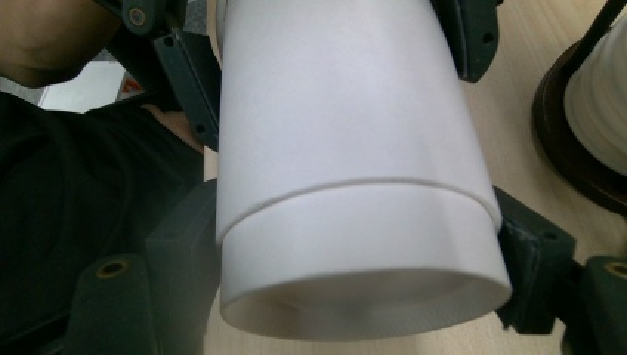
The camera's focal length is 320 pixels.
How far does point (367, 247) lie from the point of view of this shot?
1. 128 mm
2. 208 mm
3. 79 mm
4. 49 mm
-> 4
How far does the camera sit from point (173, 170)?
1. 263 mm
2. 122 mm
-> 1
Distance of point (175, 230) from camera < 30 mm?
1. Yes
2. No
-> 2
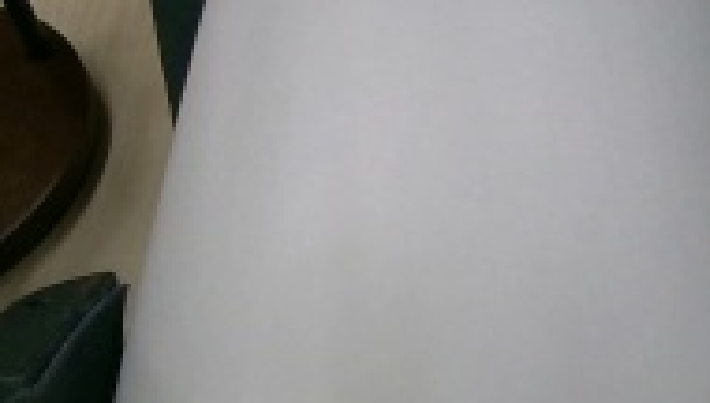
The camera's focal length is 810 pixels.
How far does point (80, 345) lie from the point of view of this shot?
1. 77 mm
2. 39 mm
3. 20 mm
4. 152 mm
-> 1
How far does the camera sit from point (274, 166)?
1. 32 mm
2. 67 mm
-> 2
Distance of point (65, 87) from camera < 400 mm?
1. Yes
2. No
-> 1
